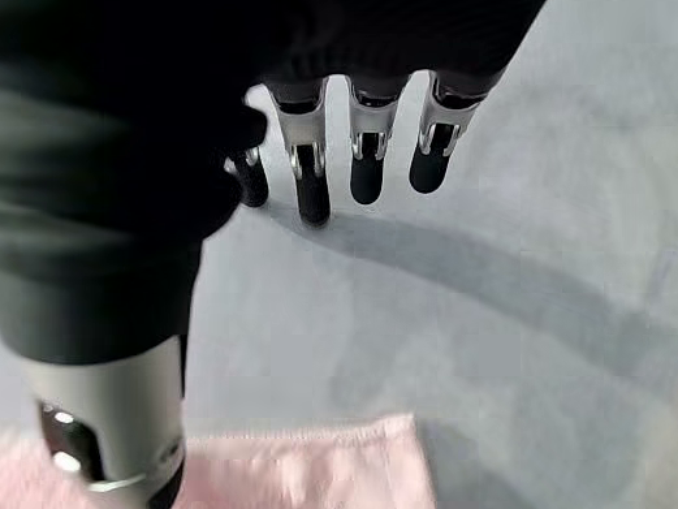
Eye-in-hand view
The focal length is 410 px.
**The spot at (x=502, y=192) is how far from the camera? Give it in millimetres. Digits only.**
230

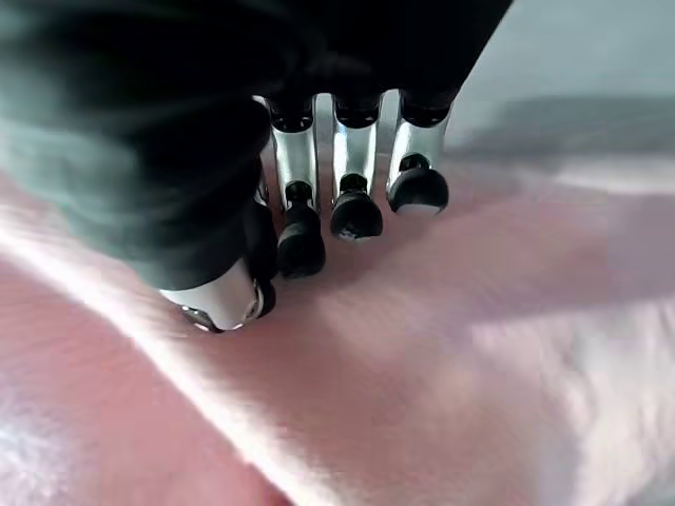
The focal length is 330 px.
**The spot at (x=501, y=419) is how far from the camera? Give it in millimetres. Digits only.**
140

